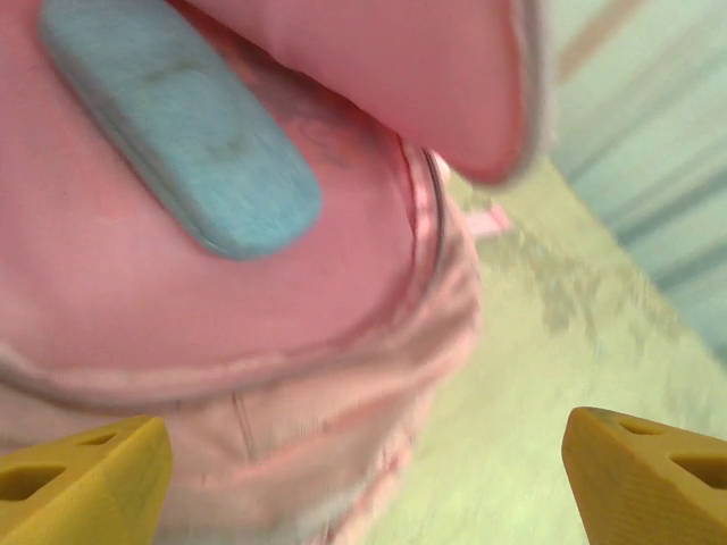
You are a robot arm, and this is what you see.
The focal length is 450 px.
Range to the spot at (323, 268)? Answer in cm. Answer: 22.0 cm.
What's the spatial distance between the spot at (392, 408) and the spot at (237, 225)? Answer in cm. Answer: 9.8 cm.
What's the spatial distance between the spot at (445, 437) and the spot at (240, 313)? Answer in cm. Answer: 16.5 cm.
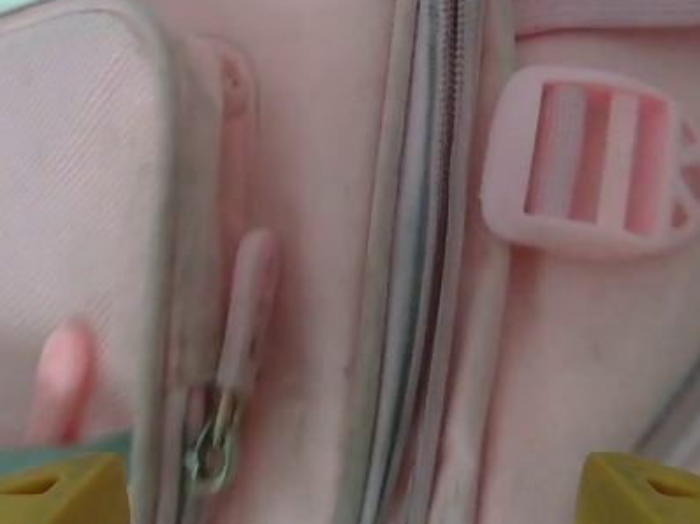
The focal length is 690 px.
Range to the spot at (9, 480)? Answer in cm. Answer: 8.3 cm.
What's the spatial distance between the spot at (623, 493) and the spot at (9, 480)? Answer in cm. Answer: 7.2 cm.
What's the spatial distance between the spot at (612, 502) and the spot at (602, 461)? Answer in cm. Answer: 0.7 cm.
